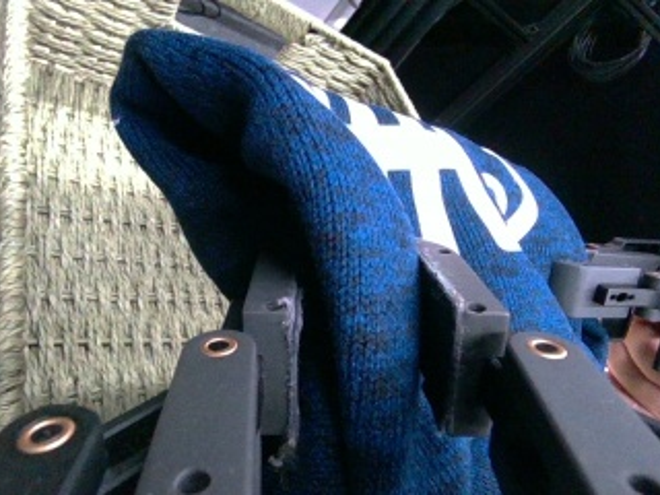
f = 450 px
> Work out how far the blue knit located at <364, 258> is from the camera's viewpoint. Reply in plain English.
The camera is separated from the blue knit located at <364, 258> by 8.3 cm.
> Next, the distance between the basket wall located at <73, 269> and the blue knit located at <364, 258>. Reply in plain English.
Measured point to point, the basket wall located at <73, 269> and the blue knit located at <364, 258> are 20.5 cm apart.
> What distance separates the basket wall located at <73, 269> from the camera? Reply in plain English.
The picture puts the basket wall located at <73, 269> at a depth of 23.1 cm.
> What is the range offset of the surface at <489, 192> behind the surface at <376, 170>? Reply in plain English.
With the surface at <376, 170> set to zero depth, the surface at <489, 192> sits at 9.4 cm.
> How far does the surface at <489, 192> sit from the surface at <516, 413>? Reply in plain English.
The distance from the surface at <516, 413> to the surface at <489, 192> is 13.4 cm.
> What's the depth to the surface at <337, 205>? Reply in plain English.
The z-distance from the camera to the surface at <337, 205> is 8.3 cm.
> Estimate the camera's range to the surface at <510, 260>. Reply in plain English.
Measured from the camera, the surface at <510, 260> is 15.5 cm away.
